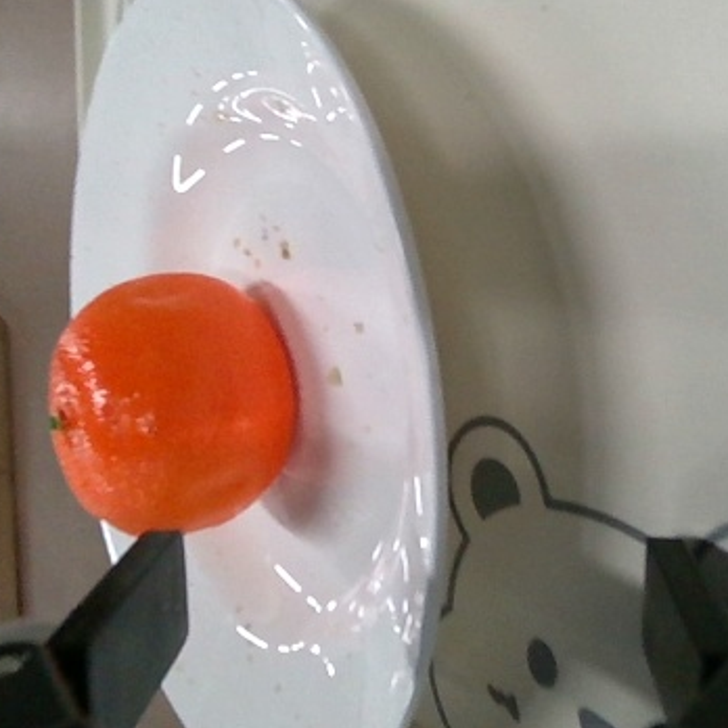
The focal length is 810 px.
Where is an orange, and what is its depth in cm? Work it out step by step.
Location: (170, 383)
Opposite edges: (163, 275), (184, 530)
Size in the image = √((184 - 163)² + (530 - 275)²) = 256 px
Physical size ≈ 7.0 cm
Distance = focal length × physical size / size in the image = 810 × 7.0 / 256 = 22.1 cm
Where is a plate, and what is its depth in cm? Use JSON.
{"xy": [231, 145], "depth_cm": 23.4}
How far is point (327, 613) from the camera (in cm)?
22.3
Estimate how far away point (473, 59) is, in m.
0.179
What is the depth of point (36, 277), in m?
0.486
